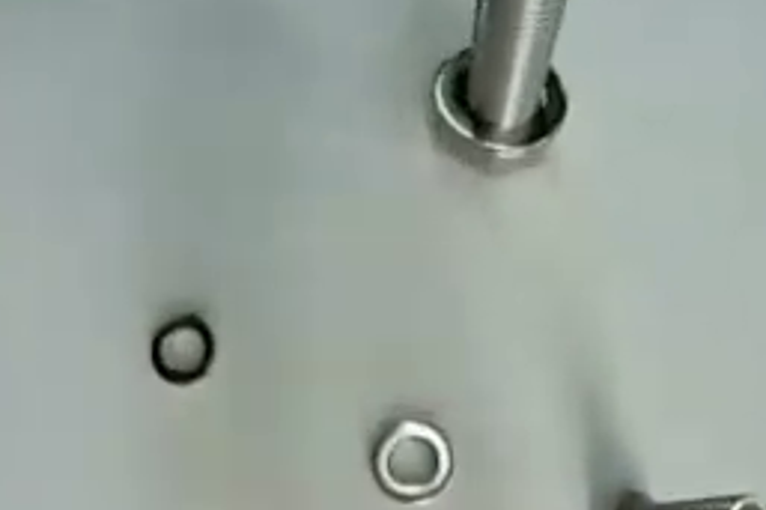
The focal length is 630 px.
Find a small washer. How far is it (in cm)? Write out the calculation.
Pixel: (412, 439)
Edges: (412, 419), (412, 502)
Span in pixels = 502 - 419 = 83 px
Actual span ~ 2.0 cm
Depth = focal length * actual span / span in pixels = 630 * 2.0 / 83 = 15.2 cm
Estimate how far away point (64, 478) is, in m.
0.149
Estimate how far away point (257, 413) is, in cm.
15.2
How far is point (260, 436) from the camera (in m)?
0.151
